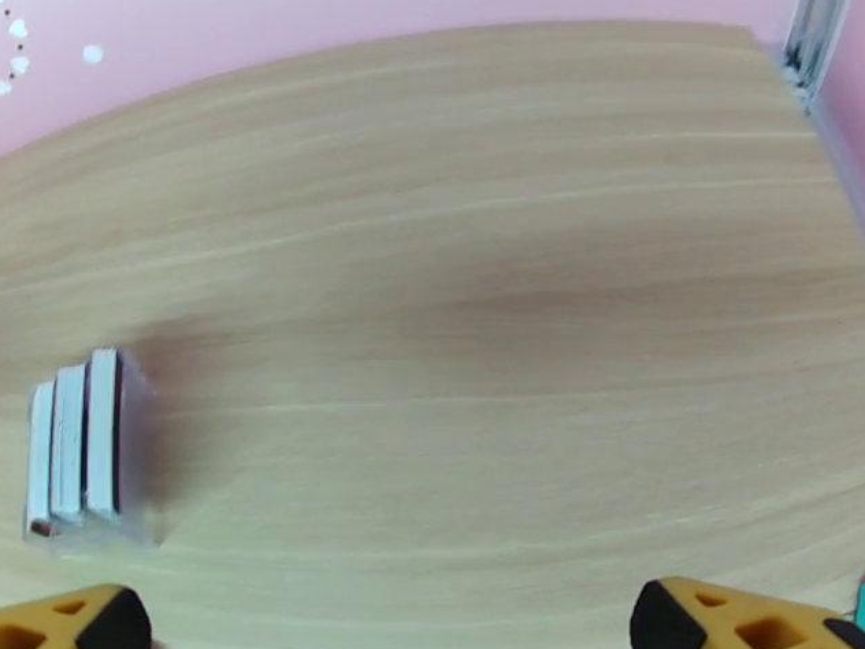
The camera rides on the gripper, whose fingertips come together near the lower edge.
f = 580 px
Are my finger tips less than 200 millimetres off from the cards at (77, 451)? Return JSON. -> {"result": false}
